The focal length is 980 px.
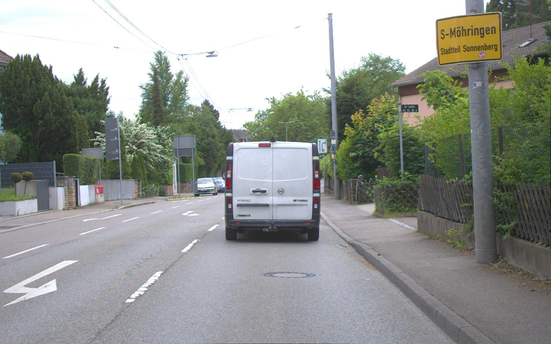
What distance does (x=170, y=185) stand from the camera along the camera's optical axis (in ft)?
238

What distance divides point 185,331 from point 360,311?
6.99ft

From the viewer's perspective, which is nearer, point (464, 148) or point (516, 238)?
point (516, 238)

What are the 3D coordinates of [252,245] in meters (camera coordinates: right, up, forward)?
(-0.39, -1.40, 17.86)

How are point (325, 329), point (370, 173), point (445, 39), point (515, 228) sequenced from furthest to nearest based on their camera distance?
point (370, 173) > point (445, 39) > point (515, 228) > point (325, 329)

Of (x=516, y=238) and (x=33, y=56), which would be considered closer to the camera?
(x=516, y=238)

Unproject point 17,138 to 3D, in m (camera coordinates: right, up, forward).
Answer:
(-11.83, 1.37, 45.48)

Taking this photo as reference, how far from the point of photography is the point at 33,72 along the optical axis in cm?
4782

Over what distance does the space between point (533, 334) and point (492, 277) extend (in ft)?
12.3

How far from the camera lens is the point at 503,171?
46.1 ft

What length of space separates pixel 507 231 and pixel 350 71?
33856 millimetres

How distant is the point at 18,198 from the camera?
118 ft

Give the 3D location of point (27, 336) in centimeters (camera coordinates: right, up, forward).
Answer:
(-216, -147, 865)

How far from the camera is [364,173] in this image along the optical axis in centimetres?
4038

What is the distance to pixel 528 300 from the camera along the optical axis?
30.8ft

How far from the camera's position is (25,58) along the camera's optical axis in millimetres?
48474

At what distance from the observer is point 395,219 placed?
24854mm

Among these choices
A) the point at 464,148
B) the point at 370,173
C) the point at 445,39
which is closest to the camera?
the point at 445,39

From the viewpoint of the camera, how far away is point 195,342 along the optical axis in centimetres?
820

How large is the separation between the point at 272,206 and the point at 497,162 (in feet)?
13.8

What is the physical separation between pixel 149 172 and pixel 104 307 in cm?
5485

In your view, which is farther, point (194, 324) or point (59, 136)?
point (59, 136)

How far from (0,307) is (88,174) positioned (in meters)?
35.2
